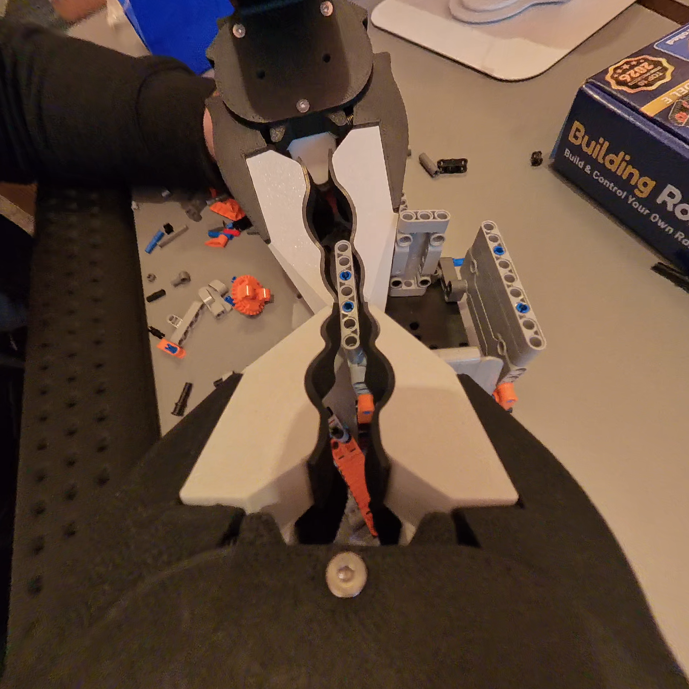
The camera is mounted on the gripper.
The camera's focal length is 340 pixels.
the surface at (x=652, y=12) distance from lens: 28 centimeters.
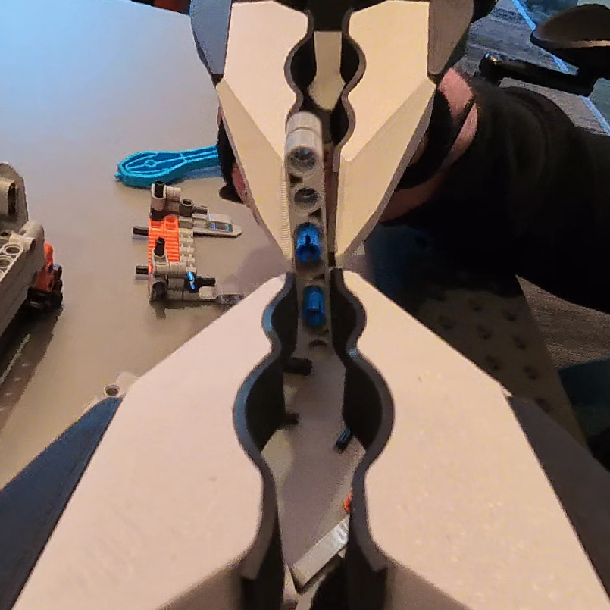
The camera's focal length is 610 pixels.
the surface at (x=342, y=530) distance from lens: 24 centimeters.
